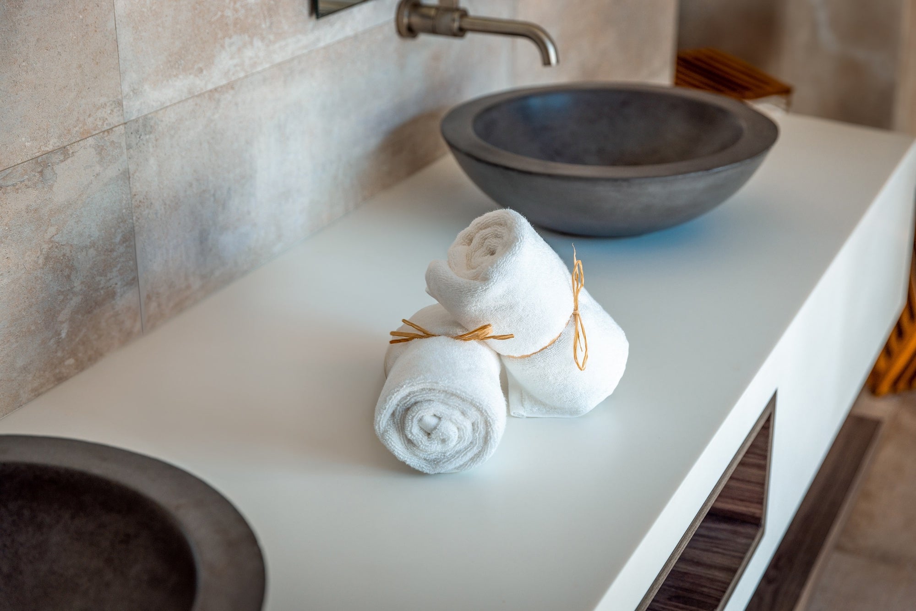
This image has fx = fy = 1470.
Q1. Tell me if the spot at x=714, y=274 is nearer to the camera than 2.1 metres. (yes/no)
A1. yes

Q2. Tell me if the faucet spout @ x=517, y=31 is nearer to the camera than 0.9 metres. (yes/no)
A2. no

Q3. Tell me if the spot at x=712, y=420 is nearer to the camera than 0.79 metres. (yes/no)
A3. no

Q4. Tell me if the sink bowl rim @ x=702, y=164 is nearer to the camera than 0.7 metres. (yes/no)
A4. no

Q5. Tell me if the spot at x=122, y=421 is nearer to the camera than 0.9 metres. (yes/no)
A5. no

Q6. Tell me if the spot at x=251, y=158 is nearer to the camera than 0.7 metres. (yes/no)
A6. no

